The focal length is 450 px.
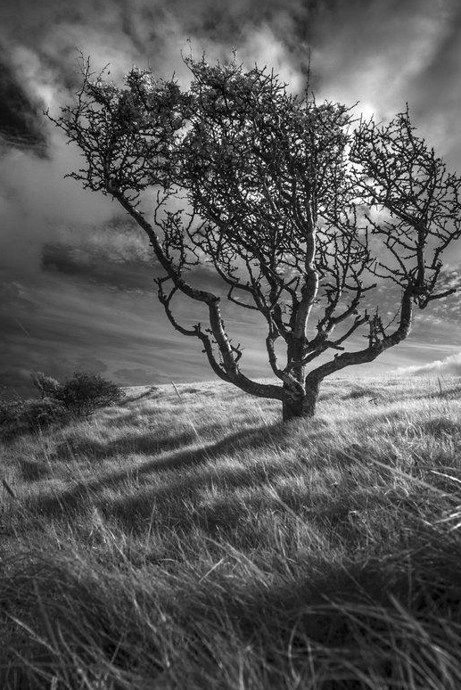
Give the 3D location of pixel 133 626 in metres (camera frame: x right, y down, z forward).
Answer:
(-0.45, 1.31, 2.04)

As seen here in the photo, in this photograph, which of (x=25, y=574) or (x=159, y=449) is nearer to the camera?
(x=25, y=574)

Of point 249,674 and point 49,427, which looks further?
point 49,427

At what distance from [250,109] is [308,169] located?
78.1 inches

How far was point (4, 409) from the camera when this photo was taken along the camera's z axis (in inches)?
862

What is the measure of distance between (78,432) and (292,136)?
43.0ft

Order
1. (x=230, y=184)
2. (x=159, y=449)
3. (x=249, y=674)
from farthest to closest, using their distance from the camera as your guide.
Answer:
(x=159, y=449) > (x=230, y=184) > (x=249, y=674)

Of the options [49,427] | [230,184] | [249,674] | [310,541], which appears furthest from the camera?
[49,427]

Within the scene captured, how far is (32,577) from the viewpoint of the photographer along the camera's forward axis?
8.88 ft

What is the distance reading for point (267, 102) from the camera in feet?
37.2

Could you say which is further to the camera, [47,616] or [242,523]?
[242,523]

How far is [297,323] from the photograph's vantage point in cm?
1158

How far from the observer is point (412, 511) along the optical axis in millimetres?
2861

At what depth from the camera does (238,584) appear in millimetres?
2134

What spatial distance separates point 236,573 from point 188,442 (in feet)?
40.0

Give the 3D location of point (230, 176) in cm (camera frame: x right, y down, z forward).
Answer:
(3, -399, 1121)

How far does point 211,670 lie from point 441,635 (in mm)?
839

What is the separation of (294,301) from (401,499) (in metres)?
9.16

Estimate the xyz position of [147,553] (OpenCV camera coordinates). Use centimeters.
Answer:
(-58, 148, 315)

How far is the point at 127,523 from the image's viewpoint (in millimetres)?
5063

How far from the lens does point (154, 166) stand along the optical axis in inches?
469

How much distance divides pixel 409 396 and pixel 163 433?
9.29 meters

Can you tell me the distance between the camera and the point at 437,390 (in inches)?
661
